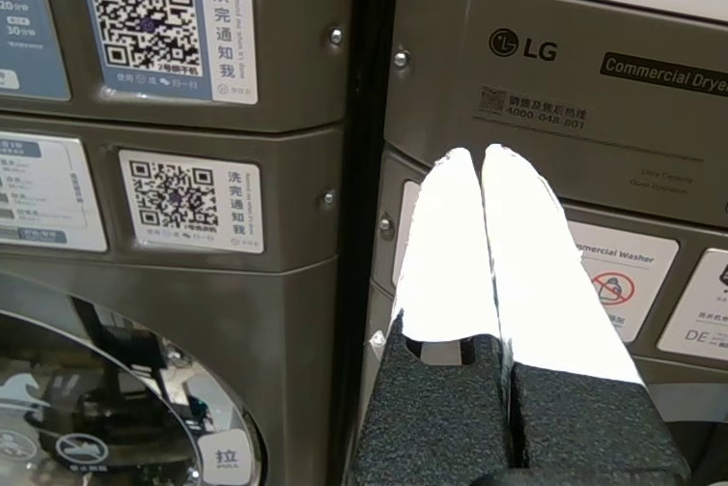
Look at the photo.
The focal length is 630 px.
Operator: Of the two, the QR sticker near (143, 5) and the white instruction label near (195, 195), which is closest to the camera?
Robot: The QR sticker, I think.
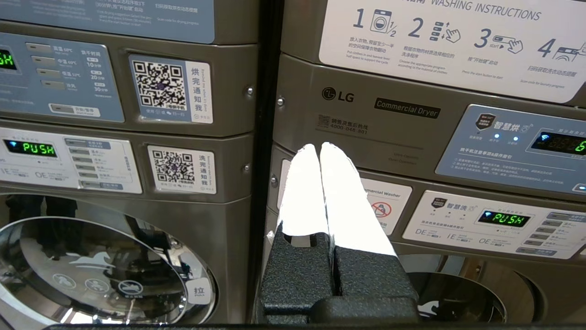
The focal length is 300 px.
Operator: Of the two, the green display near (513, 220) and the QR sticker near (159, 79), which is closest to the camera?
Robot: The QR sticker, I think.
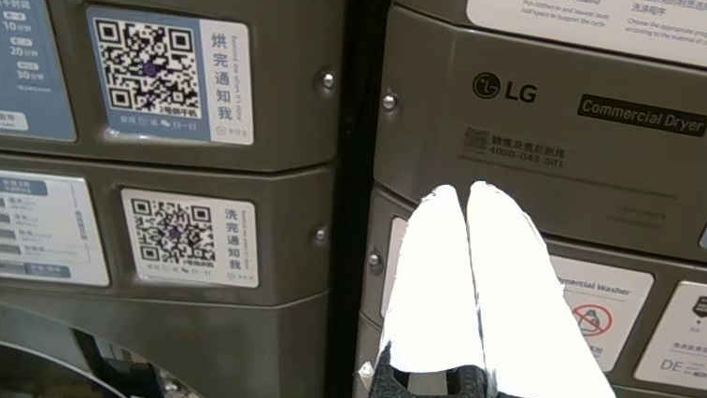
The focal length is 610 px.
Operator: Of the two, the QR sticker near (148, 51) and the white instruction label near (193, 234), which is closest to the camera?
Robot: The QR sticker, I think.
